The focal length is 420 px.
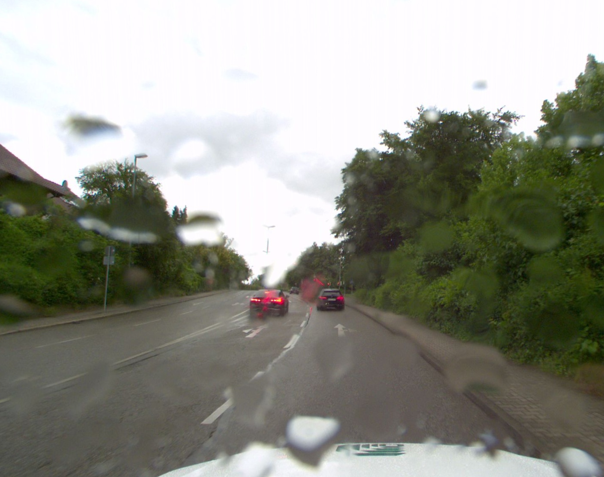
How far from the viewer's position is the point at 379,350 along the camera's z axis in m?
9.53

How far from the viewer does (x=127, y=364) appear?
8.81 meters

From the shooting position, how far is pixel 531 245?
8.12 meters

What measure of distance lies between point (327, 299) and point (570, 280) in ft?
70.9

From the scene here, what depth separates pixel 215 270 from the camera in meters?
78.0

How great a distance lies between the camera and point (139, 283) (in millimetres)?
34827

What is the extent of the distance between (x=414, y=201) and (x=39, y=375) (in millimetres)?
27462

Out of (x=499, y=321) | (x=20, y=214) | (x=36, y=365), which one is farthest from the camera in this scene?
(x=20, y=214)

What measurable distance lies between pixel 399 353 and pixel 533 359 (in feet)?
9.83

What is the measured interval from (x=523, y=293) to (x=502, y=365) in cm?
148

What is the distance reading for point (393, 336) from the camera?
1223 centimetres

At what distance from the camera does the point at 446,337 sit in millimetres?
11190

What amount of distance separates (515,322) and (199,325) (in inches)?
502

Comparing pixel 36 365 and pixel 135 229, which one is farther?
pixel 135 229

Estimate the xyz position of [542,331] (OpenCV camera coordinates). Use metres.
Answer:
(4.25, 1.60, 6.64)

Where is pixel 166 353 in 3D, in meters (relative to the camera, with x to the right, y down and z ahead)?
(-3.16, 2.77, 10.33)

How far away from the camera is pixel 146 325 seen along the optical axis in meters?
17.8

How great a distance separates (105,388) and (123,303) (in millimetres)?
24664

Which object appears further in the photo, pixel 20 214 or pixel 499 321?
pixel 20 214

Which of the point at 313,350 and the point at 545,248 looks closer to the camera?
the point at 545,248

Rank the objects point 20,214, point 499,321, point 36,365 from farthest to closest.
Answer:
point 20,214 → point 36,365 → point 499,321

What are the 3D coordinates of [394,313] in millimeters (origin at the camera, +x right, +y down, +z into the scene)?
(5305, 4146, 22538)

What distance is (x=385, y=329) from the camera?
14.8m
